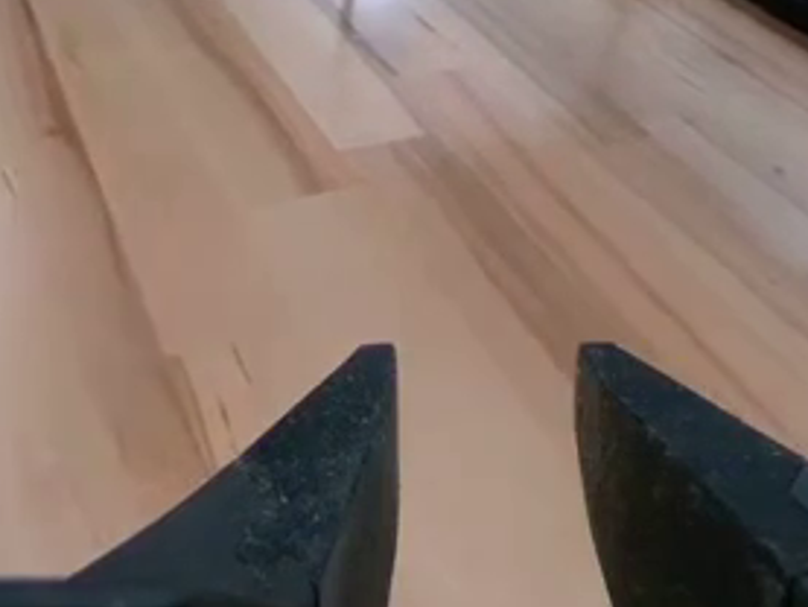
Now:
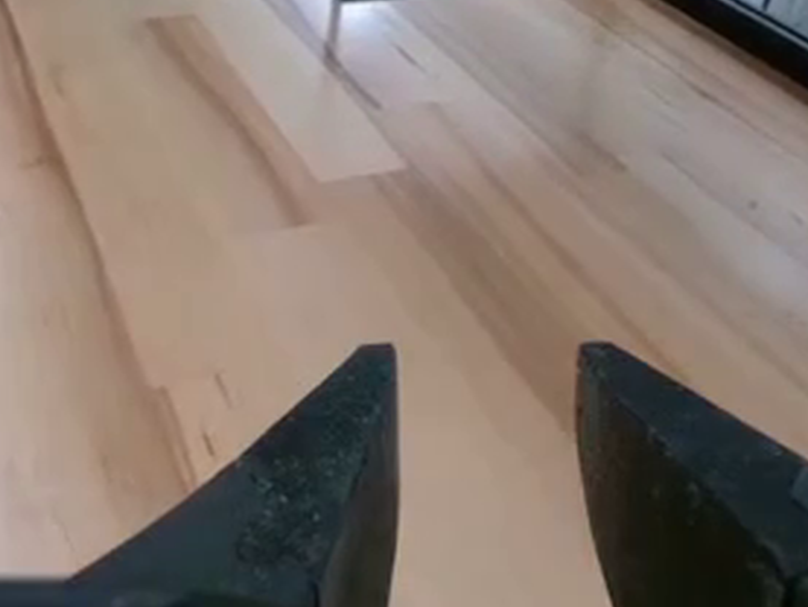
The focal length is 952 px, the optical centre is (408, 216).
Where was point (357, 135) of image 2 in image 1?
[373, 103]
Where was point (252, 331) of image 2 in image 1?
[267, 300]
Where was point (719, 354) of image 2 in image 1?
[742, 321]
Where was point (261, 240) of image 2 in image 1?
[276, 210]
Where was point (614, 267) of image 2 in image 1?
[634, 233]
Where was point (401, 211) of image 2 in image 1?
[418, 178]
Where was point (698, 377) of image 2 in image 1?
[721, 345]
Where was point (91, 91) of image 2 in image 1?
[105, 62]
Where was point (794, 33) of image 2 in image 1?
out of view
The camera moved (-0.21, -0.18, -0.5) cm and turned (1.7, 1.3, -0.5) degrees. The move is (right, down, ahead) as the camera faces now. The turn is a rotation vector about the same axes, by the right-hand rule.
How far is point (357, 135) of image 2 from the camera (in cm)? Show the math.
In image 1: (373, 103)
Lens distortion: small
Corrected for the turn = (373, 103) rotated by (-1.7, -1.3, 0.5) degrees = (352, 131)
Parallax in x = 352 - 357 = -5 px, too small to triangulate
Depth ≈ 43.2 cm
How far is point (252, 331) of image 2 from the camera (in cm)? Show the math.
In image 1: (267, 300)
Lens distortion: small
Corrected for the turn = (267, 300) rotated by (-1.7, -1.3, 0.5) degrees = (244, 328)
Parallax in x = 244 - 252 = -8 px, too small to triangulate
Depth ≈ 31.7 cm
